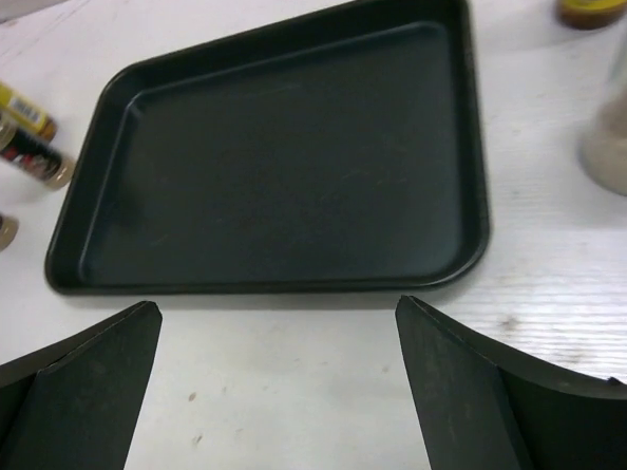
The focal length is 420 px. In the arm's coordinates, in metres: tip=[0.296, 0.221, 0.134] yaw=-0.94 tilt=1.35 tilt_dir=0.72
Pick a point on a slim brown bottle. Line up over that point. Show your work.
Slim brown bottle: at (586, 13)
Spot straight below the gripper: (358, 366)
Offset right in the image ≈ 0.173 m
Offset up in the image ≈ 0.204 m
Image right, in the arm's axes = (cos(yaw), sin(yaw)) = (cos(-0.94), sin(-0.94)) = (0.590, -0.808)
Image up, in the arm's axes = (-sin(yaw), cos(yaw)) = (0.808, 0.590)
Move = offset right × image right + offset up × image up = 0.173 × (0.590, -0.808) + 0.204 × (0.808, 0.590) = (0.267, -0.019) m
Target = tip + move = (0.296, 0.221) + (0.267, -0.019) = (0.563, 0.202) m
Length of the move = √(0.267² + (-0.019)²) = 0.268 m
Lined up before the move (within 0.02 m)? 0.268 ≥ 0.02, so no
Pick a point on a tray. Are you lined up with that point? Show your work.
Tray: at (300, 154)
Spot straight below the gripper: (358, 366)
Offset right in the image ≈ -0.029 m
Offset up in the image ≈ 0.162 m
Image right, in the arm's axes = (cos(yaw), sin(yaw)) = (cos(-0.94), sin(-0.94)) = (0.590, -0.808)
Image up, in the arm's axes = (-sin(yaw), cos(yaw)) = (0.808, 0.590)
Move = offset right × image right + offset up × image up = -0.029 × (0.590, -0.808) + 0.162 × (0.808, 0.590) = (0.114, 0.119) m
Target = tip + move = (0.296, 0.221) + (0.114, 0.119) = (0.410, 0.340) m
Length of the move = √(0.114² + 0.119²) = 0.165 m
Lined up (within 0.02 m)? 0.165 ≥ 0.02, so no
